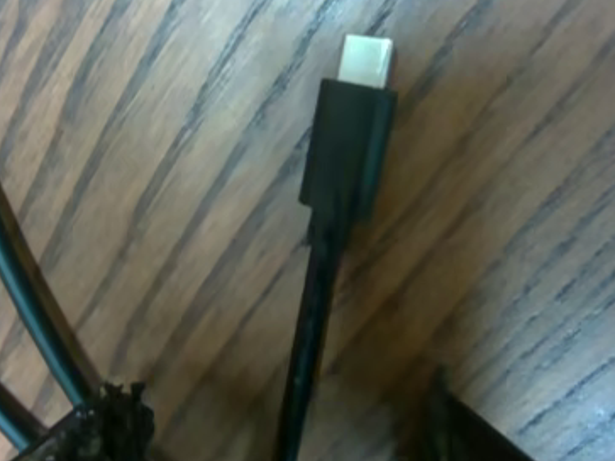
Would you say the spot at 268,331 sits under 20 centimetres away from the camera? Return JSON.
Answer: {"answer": true}
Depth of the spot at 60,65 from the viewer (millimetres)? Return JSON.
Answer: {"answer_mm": 95}
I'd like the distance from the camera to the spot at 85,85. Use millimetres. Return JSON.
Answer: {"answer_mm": 95}
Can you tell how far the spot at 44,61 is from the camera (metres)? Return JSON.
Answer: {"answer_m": 0.095}
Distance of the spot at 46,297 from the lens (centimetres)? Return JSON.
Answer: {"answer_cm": 10.6}
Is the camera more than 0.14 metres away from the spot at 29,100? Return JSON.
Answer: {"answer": false}
